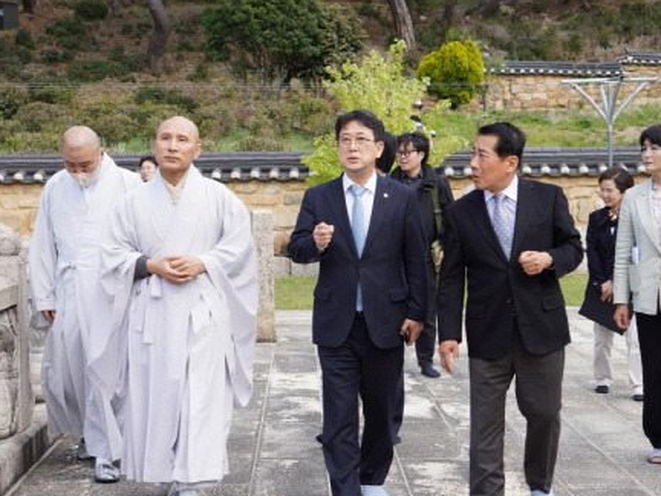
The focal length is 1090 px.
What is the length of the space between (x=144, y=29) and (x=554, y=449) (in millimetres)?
35442

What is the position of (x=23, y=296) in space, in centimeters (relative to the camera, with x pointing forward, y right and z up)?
(603, -169, -27)

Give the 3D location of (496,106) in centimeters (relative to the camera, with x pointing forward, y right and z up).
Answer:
(3002, 457, 390)

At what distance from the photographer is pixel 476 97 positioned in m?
28.7

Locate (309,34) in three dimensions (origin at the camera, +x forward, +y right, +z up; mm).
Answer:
(28640, -540, 5593)

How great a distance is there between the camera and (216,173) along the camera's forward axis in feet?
57.1

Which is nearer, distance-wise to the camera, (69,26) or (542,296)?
(542,296)

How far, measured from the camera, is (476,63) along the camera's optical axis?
2806cm

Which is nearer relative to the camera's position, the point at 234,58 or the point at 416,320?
the point at 416,320

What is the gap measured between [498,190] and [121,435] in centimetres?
224

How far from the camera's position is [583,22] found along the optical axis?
3839 cm

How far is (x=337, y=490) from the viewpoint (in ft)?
15.8

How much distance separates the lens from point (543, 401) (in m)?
4.83

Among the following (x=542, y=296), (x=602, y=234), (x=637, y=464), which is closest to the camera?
(x=542, y=296)

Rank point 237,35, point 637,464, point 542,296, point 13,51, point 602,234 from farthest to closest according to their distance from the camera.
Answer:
1. point 13,51
2. point 237,35
3. point 602,234
4. point 637,464
5. point 542,296

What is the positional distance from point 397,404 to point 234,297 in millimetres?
1093

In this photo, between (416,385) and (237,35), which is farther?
(237,35)

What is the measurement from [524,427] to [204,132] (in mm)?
18312

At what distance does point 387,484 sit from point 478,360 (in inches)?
39.9

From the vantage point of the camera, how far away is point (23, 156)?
17.9 m

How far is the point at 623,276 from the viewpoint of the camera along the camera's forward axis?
19.8ft

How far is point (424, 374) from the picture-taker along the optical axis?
8.63m

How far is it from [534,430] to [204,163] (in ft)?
43.3
